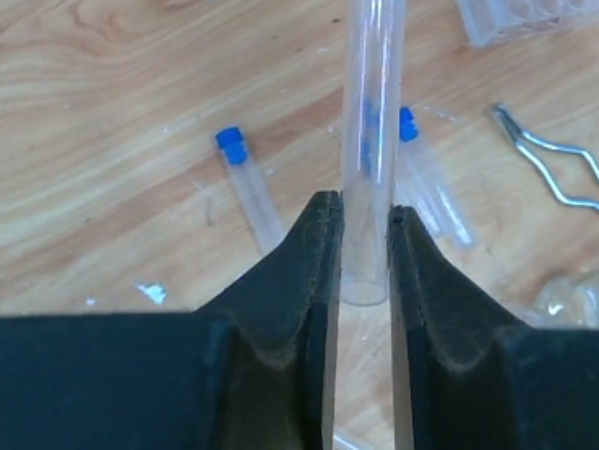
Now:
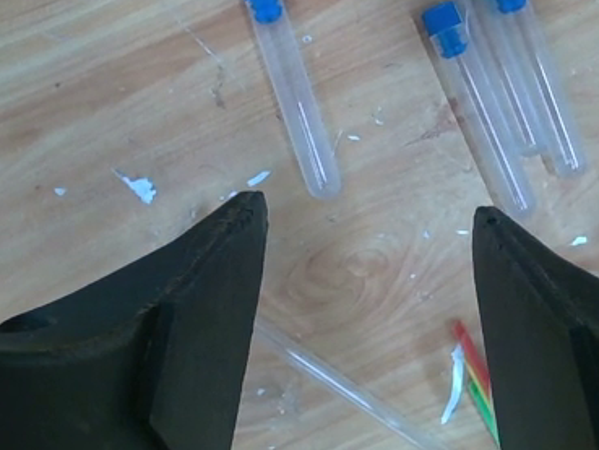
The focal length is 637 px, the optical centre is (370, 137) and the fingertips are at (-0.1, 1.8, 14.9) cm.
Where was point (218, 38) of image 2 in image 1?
[206, 176]
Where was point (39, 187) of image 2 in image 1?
[74, 300]
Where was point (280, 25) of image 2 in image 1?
[247, 165]
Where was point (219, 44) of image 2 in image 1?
[207, 181]
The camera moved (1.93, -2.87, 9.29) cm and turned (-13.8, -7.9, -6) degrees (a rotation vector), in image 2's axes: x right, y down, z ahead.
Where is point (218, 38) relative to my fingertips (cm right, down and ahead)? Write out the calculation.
Match in image 1: (206, 176)
Lens distortion: small
Corrected for the turn = (206, 176) rotated by (13.8, 7.9, 6) degrees = (300, 10)
Shift in x = 300 - 218 = 82 px
Pixels from centre = 300 - 370 = -70 px
Depth = (focal length * move right - pixels from centre * move ahead) / shift = (637 * 1.93 - (-70) * 9.29) / 82 = (1229.41 - (-650.3)) / 82 = 1879.71 / 82 = 22.9 cm
Right of the camera = (x - centre x) * depth / focal length = (218 - 370) * 22.9 / 637 = -5.5 cm
Down from the camera = (y - centre y) * depth / focal length = (38 - 137) * 22.9 / 637 = -3.6 cm
From the fingertips = (right, down, depth) - fingertips = (-5.5, -3.6, 22.9) - (-0.1, 1.8, 14.9) = (-5.4, -5.4, 8.0) cm
Between the fingers? no
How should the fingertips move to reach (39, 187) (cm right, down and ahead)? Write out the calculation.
Match in image 1: (74, 300)
Lens distortion: small
Corrected for the turn = (74, 300) rotated by (13.8, 7.9, 6) degrees = (175, 114)
Shift in x = 175 - 39 = 136 px
Pixels from centre = 175 - 370 = -195 px
Depth = (focal length * move right - pixels from centre * move ahead) / shift = (637 * 1.93 - (-195) * 9.29) / 136 = (1229.41 - (-1811.55)) / 136 = 3040.96 / 136 = 22.4 cm
Right of the camera ≈ -11.8 cm
Down from the camera ≈ 1.8 cm
From the fingertips = (right, down, depth) - fingertips = (-11.8, 1.8, 22.4) - (-0.1, 1.8, 14.9) = (-11.7, 0.0, 7.5) cm
Between the fingers? no
